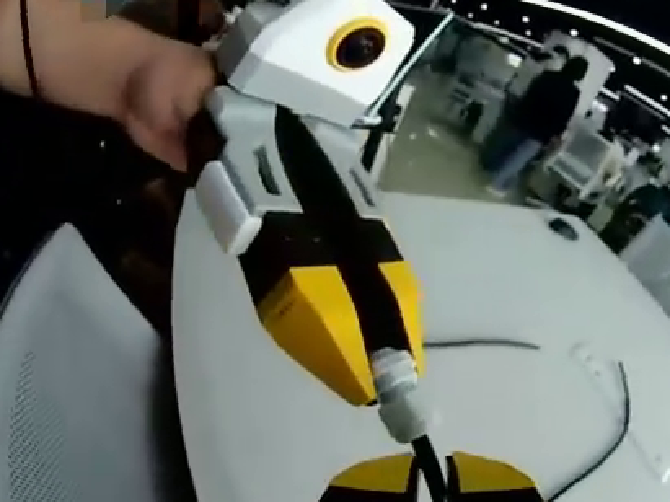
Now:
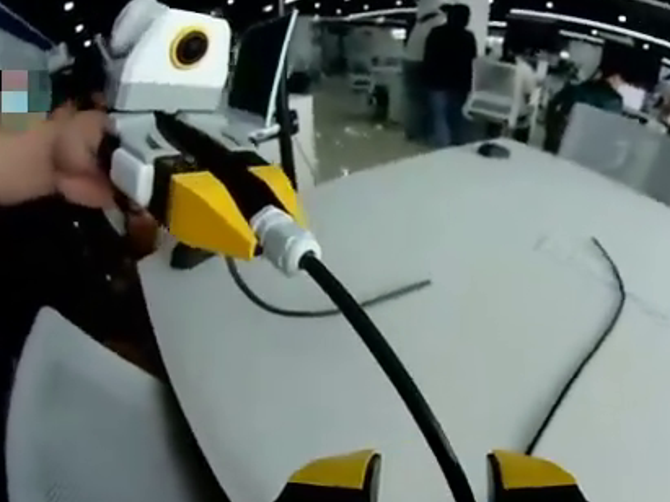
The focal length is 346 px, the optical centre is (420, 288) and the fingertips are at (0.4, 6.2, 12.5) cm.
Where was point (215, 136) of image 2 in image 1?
[345, 179]
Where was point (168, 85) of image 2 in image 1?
[310, 81]
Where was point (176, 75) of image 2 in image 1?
[325, 73]
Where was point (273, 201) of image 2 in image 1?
[402, 337]
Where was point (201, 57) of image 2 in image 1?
[366, 64]
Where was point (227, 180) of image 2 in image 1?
[353, 282]
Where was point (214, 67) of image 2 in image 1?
[374, 79]
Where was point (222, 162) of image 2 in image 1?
[349, 238]
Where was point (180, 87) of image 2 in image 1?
[323, 88]
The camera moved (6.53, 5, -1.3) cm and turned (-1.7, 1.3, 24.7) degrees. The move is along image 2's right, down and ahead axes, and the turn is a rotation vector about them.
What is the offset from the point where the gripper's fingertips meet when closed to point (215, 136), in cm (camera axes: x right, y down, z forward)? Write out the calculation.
Same point in image 1: (345, 179)
Lens distortion: too large to triangulate
Depth by eye ≈ 15.9 cm
Right of the camera ≈ -11.7 cm
Down from the camera ≈ -8.7 cm
Offset = (right, down, depth) - fingertips = (-11.7, -8.7, 15.9) - (0.4, 6.2, 12.5) = (-12.1, -14.9, 3.4) cm
Is that point where the fingertips would close? no
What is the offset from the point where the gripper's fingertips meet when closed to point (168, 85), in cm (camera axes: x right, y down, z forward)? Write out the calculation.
Same point in image 1: (310, 81)
Lens distortion: too large to triangulate
Depth by eye ≈ 13.3 cm
Right of the camera ≈ -14.5 cm
Down from the camera ≈ -11.7 cm
Offset = (right, down, depth) - fingertips = (-14.5, -11.7, 13.3) - (0.4, 6.2, 12.5) = (-14.9, -17.9, 0.8) cm
Is that point where the fingertips would close? no
